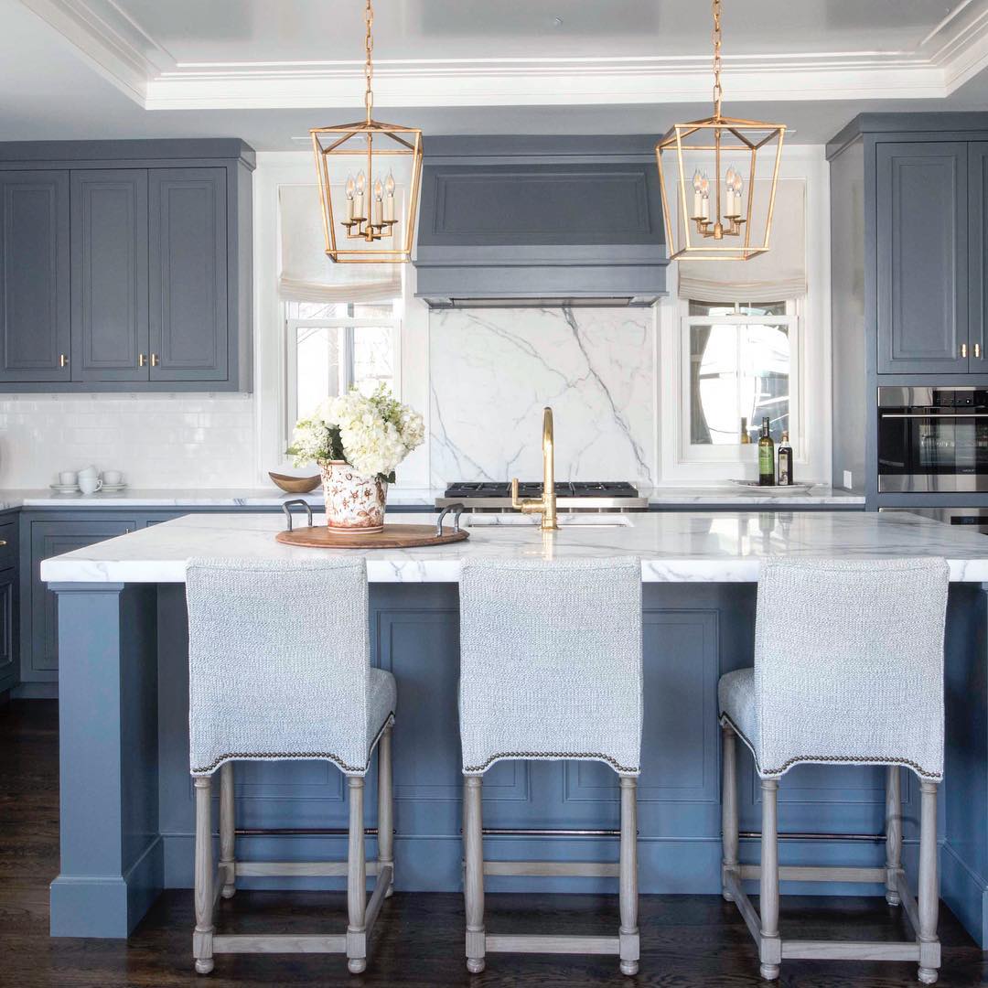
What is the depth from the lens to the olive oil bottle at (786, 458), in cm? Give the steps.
Edge pixels: (785, 432), (785, 485)
Physical span across the view ~ 25.3 cm
Apparent span = 485 - 432 = 53 px
Focal length ~ 1060 px
Depth = focal length * physical span / apparent span = 1060 * 25.3 / 53 = 506.0 cm
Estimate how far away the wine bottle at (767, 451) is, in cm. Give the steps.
Edge pixels: (766, 417), (766, 486)
Physical span across the view ~ 33.5 cm
Apparent span = 486 - 417 = 69 px
Depth = focal length * physical span / apparent span = 1060 * 33.5 / 69 = 514.6 cm
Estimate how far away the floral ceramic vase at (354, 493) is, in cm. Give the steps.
Edge pixels: (341, 461), (341, 533)
Physical span across the view ~ 19.7 cm
Apparent span = 533 - 461 = 72 px
Depth = focal length * physical span / apparent span = 1060 * 19.7 / 72 = 290.0 cm
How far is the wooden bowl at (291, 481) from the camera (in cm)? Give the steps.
Edge pixels: (269, 477), (321, 481)
Physical span across the view ~ 24.7 cm
Apparent span = sqrt((321 - 269)**2 + (481 - 477)**2) = 52 px
Depth = focal length * physical span / apparent span = 1060 * 24.7 / 52 = 503.5 cm
